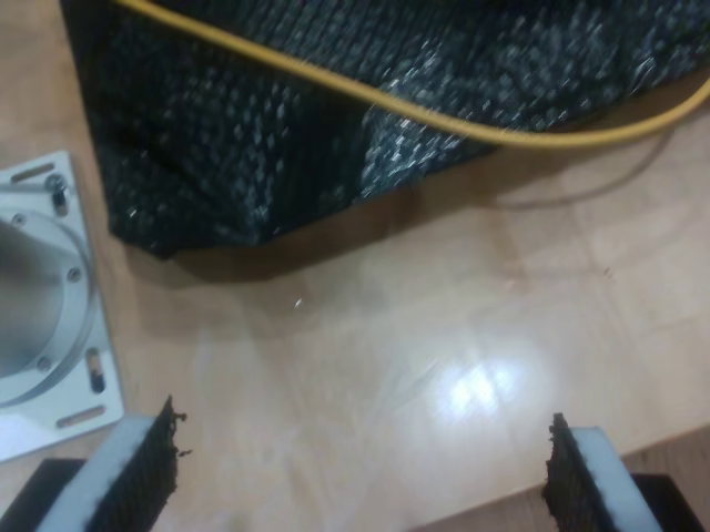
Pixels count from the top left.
depth of the light metal base plate at <98, 331>: 427 mm
the point at <382, 451> z distance from camera: 406 mm
distance camera to the point at <378, 308>: 423 mm
est. distance the point at <163, 110> to the light metal base plate at <98, 331>: 145 mm
